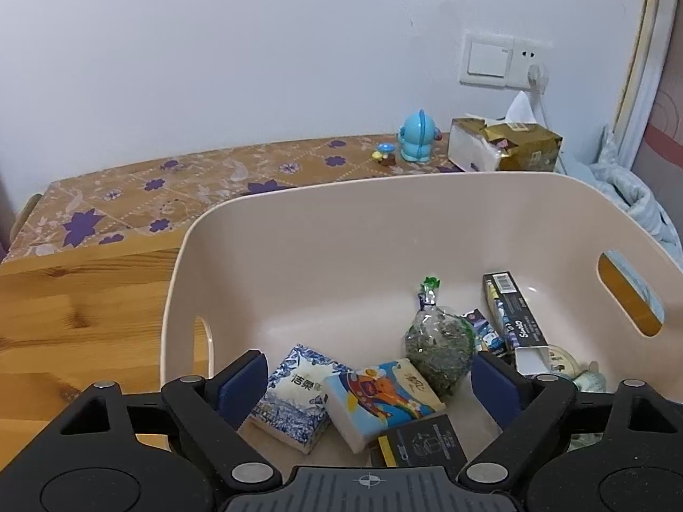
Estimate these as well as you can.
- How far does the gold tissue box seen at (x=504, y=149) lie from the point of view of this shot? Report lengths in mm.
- approx. 462mm
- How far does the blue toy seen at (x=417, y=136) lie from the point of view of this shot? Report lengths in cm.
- approx. 51.1cm
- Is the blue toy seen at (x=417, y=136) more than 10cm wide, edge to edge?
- no
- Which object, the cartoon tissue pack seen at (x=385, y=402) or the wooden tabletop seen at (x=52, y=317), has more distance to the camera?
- the wooden tabletop
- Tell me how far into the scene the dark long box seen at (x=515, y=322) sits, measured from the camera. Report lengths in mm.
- approx. 262mm
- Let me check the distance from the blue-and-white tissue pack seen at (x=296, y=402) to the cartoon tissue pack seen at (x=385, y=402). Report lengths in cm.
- approx. 5.7cm
